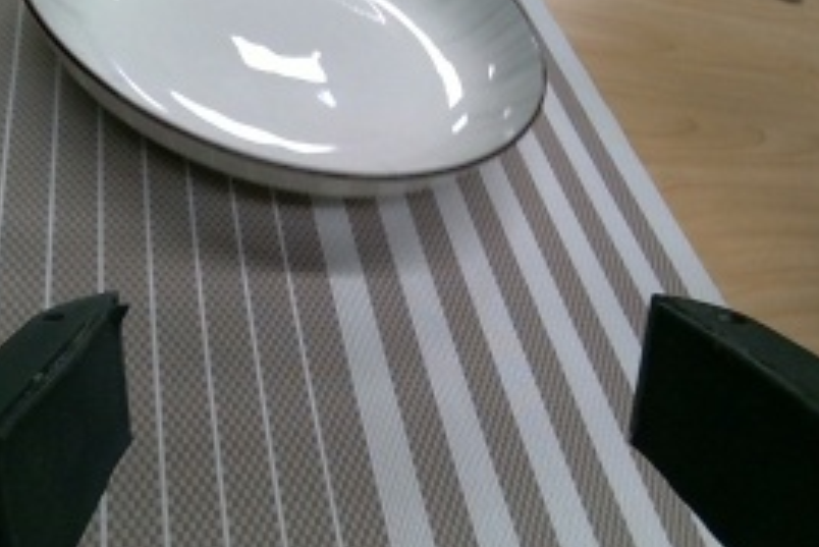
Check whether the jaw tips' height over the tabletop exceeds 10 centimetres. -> no
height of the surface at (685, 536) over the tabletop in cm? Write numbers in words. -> zero centimetres
